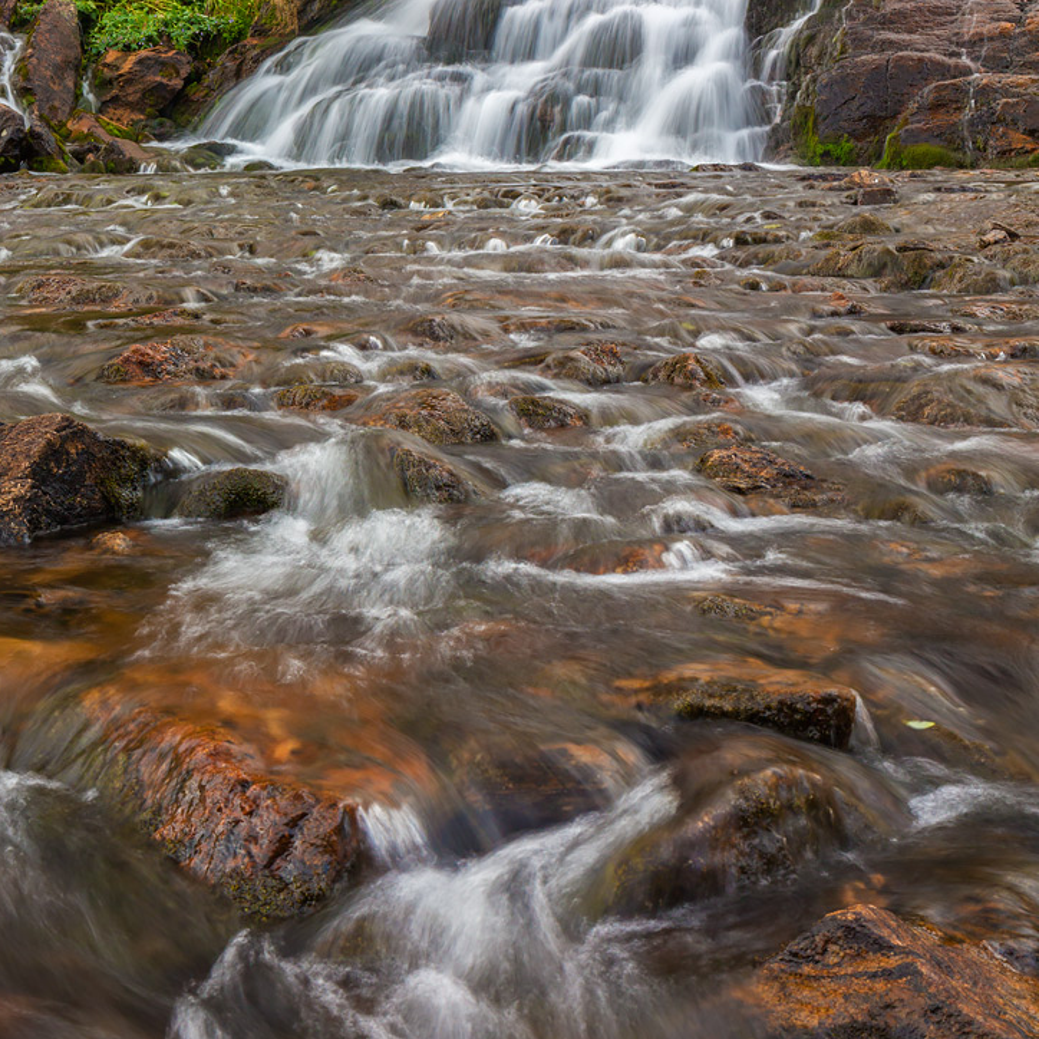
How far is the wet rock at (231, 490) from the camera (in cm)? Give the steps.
Edges: (176, 502), (287, 485)
Actual size ≈ 35.5 cm
Size in the image = √((287 − 176)² + (502 − 485)²) = 112 px
Focal length ≈ 1060 px
Distance = focal length × actual size ÷ size in the image = 1060 × 35.5 ÷ 112 = 336.0 cm
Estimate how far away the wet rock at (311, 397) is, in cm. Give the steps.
Edges: (275, 395), (356, 400)
Actual size ≈ 32.1 cm
Size in the image = √((356 − 275)² + (400 − 395)²) = 81 px
Distance = focal length × actual size ÷ size in the image = 1060 × 32.1 ÷ 81 = 420.1 cm
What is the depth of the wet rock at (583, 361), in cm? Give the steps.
Edges: (543, 371), (623, 359)
Actual size ≈ 35.1 cm
Size in the image = √((623 − 543)² + (371 − 359)²) = 81 px
Distance = focal length × actual size ÷ size in the image = 1060 × 35.1 ÷ 81 = 459.3 cm
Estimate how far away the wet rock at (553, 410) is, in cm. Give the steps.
Edges: (511, 410), (587, 415)
Actual size ≈ 29.1 cm
Size in the image = √((587 − 511)² + (415 − 410)²) = 76 px
Distance = focal length × actual size ÷ size in the image = 1060 × 29.1 ÷ 76 = 405.9 cm
